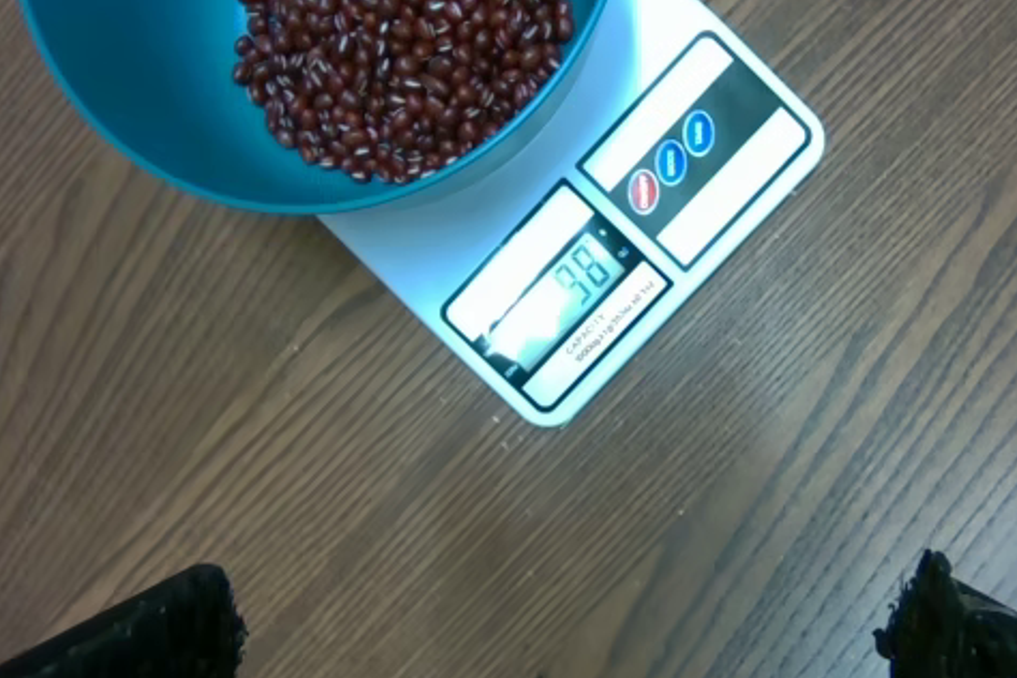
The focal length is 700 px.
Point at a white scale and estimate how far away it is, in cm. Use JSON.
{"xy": [550, 260], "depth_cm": 25.4}
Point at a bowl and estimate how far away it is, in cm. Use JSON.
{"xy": [136, 33], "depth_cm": 21.5}
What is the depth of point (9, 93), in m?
0.297
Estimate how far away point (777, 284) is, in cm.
26.5
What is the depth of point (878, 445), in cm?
26.0
